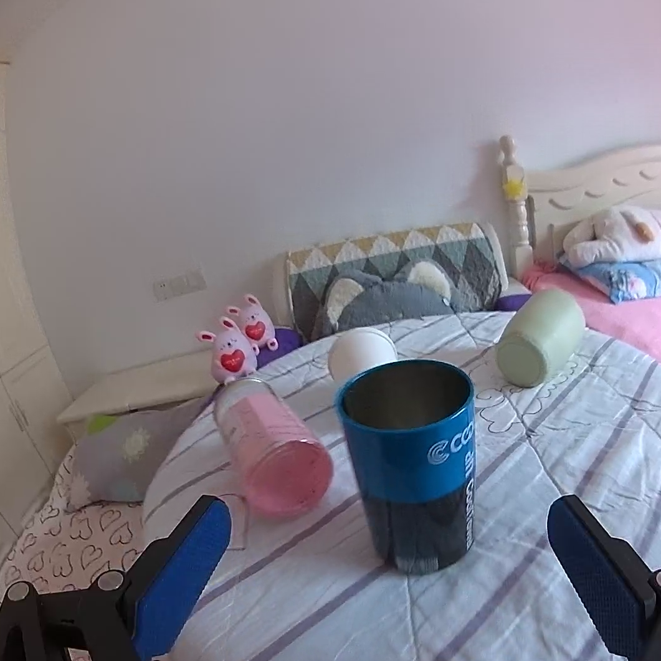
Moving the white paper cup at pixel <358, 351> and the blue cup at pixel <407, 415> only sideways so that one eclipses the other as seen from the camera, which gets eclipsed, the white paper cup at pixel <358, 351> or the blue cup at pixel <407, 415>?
The white paper cup
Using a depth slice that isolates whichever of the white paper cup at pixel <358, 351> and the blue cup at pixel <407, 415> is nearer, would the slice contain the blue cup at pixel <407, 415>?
Yes
